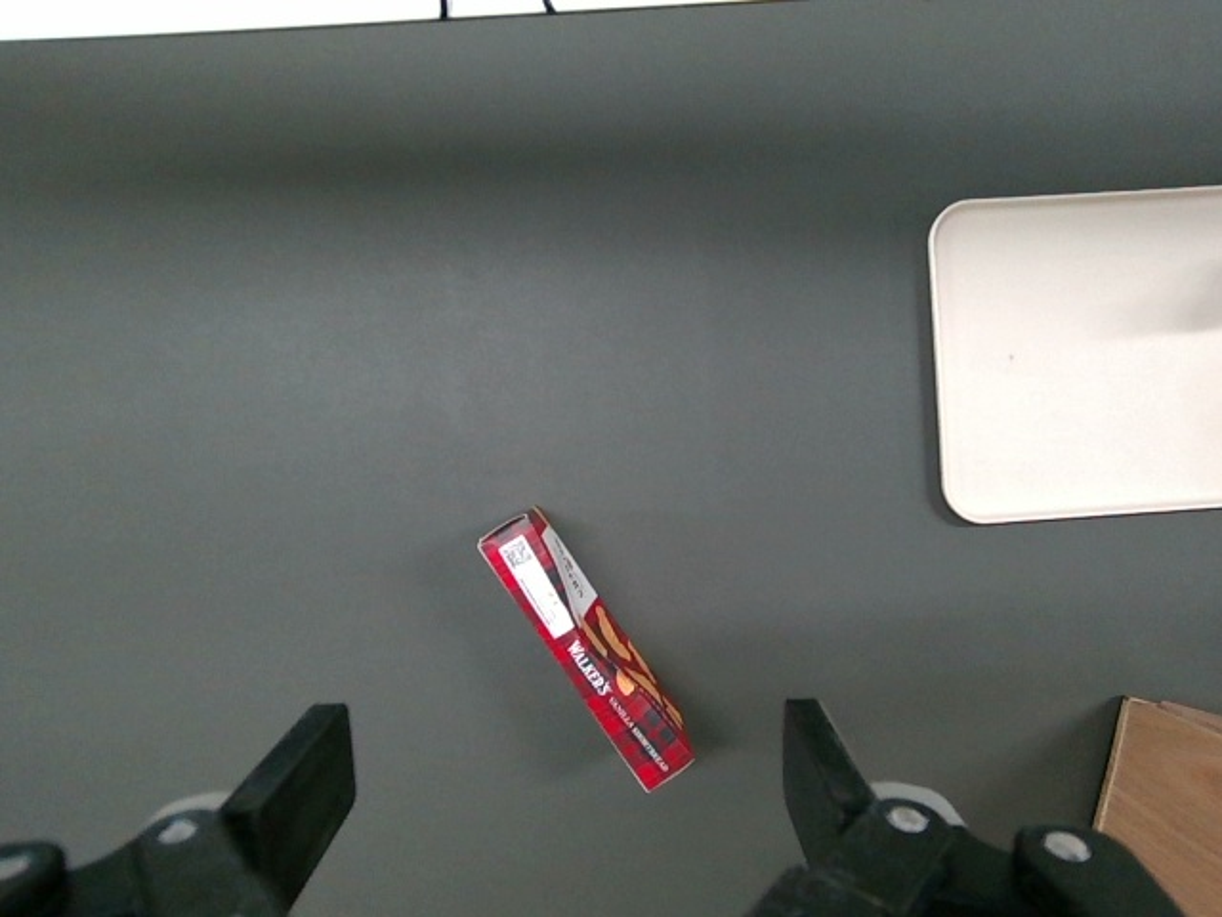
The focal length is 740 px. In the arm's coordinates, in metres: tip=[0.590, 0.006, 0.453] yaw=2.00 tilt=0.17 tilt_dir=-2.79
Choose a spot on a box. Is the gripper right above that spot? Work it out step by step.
Box: at (524, 549)
Going straight down, the gripper lands at: (592, 534)
Error right in the picture ≈ -0.044 m
Error up in the picture ≈ -0.001 m
Picture right, in the arm's axes = (cos(yaw), sin(yaw)) = (cos(2.00), sin(2.00)) = (-0.416, 0.909)
Picture up, in the arm's axes = (-sin(yaw), cos(yaw)) = (-0.909, -0.416)
Move = error right · picture right + error up · picture up = -0.044 · (-0.416, 0.909) + (-0.001) · (-0.909, -0.416) = (0.019, -0.040) m
Target = tip + move = (0.590, 0.006) + (0.019, -0.040) = (0.609, -0.034) m
Length of the move = √(0.019² + (-0.040)²) = 0.044 m
Lined up (within 0.02 m)? 0.044 ≥ 0.02, so no
